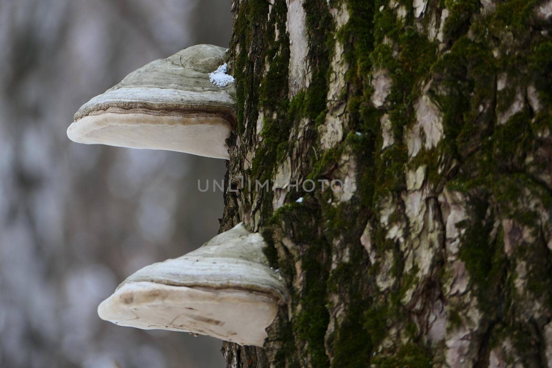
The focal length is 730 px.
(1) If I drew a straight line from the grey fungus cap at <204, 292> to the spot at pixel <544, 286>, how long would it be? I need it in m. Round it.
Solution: A string stretched from the grey fungus cap at <204, 292> to the spot at pixel <544, 286> would measure 0.22 m.
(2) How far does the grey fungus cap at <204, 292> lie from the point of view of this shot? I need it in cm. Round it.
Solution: The grey fungus cap at <204, 292> lies at roughly 49 cm from the camera.
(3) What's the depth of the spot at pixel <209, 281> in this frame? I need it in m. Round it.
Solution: From where the picture was taken, the spot at pixel <209, 281> is about 0.49 m away.
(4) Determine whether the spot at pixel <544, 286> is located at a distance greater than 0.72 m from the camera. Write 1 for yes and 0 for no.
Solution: 0
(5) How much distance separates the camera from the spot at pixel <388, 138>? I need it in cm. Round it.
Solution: The distance from the camera to the spot at pixel <388, 138> is 51 cm.
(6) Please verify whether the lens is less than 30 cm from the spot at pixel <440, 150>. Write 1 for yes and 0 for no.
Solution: 0
